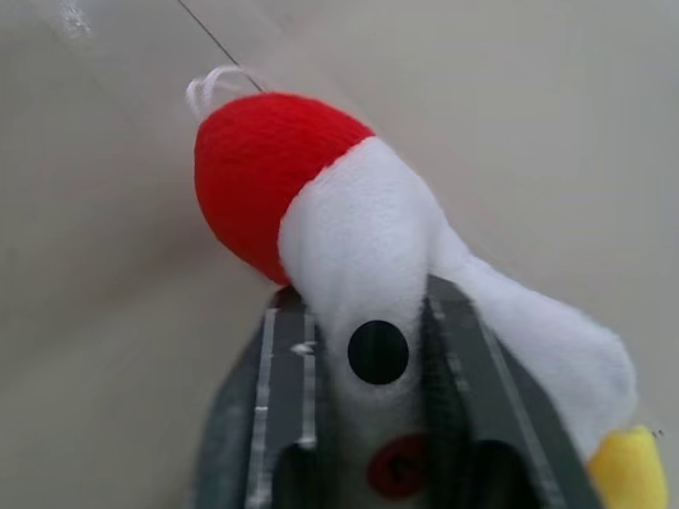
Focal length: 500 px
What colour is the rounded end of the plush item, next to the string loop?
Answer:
Red
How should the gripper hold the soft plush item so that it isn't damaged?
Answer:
Grip it gently but firmly around its soft body, without pulling on the string loop.
Depth estimate for the surface at x=328, y=508, please.
Answer:
2.7 inches.
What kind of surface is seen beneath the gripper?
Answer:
A smooth, pale, plain surface
From the camera's point of view, is the surface at x=233, y=414 or the surface at x=275, y=108 farther away?
Answer:
The surface at x=275, y=108.
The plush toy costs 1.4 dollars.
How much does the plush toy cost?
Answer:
The plush toy costs 1.4 dollars.
